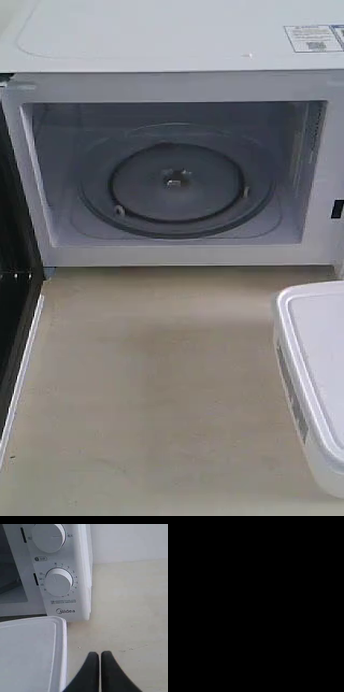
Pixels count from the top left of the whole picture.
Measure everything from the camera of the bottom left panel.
My fingers reach the knobs at pixel (59, 581) once I move 0.06 m to the left, 0.01 m up and 0.22 m forward.
Relative to the gripper, the container at pixel (17, 661) is on the left.
Only counting the approach direction, the container at pixel (17, 661) is forward of the fingertip plane by 0.13 m.
